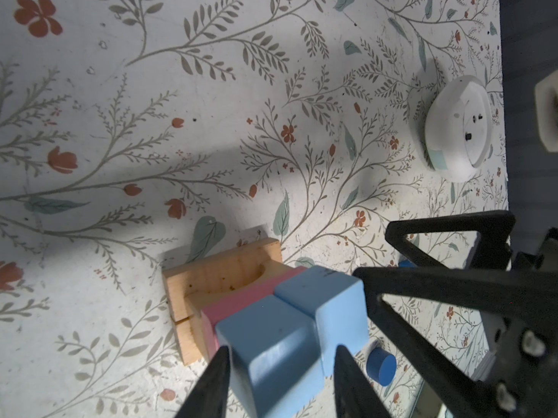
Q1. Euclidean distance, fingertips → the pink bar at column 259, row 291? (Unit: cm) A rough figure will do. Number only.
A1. 4

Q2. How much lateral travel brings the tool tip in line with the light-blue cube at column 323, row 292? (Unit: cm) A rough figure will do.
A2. 2 right

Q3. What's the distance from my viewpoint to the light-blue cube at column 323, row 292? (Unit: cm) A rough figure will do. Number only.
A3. 11

